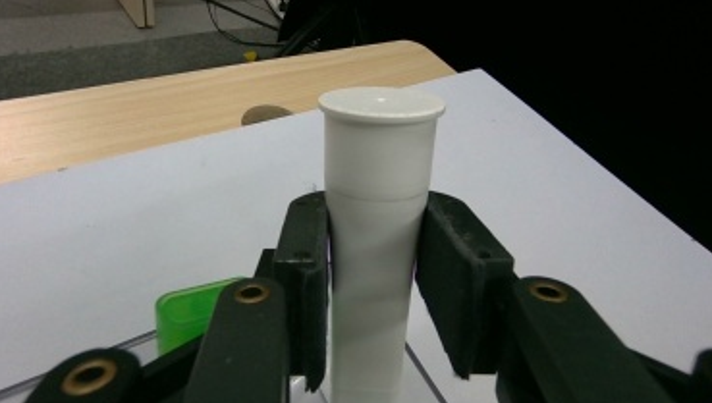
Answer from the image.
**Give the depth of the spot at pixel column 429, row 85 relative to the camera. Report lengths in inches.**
Roughly 16.0 inches.

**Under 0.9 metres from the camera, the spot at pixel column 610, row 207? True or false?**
true

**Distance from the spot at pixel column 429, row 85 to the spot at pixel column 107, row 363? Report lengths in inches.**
Close to 15.2 inches.

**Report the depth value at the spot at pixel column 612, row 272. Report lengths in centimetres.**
It's about 30.8 centimetres away.

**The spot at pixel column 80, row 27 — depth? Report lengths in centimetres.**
It's roughly 134.9 centimetres from the lens.

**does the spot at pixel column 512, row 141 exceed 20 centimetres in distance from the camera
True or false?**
true

